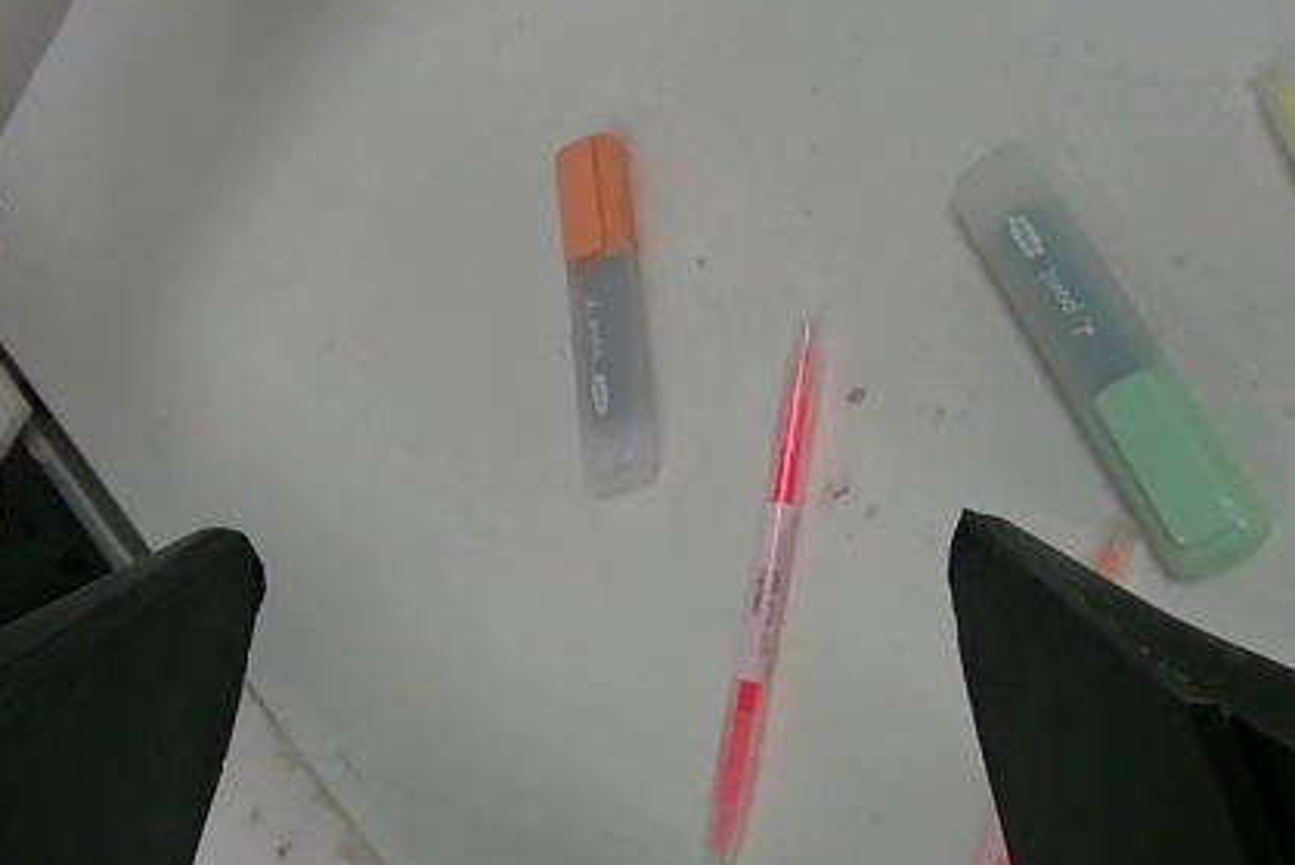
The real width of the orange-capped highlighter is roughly 23 mm.
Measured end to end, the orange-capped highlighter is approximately 116 mm.
